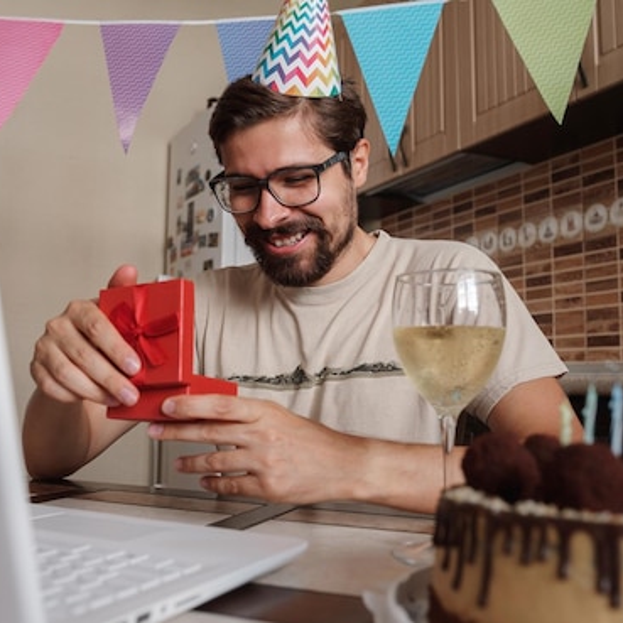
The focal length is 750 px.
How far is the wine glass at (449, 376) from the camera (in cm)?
64.2
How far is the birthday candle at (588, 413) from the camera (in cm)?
42.2
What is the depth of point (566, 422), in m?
0.42
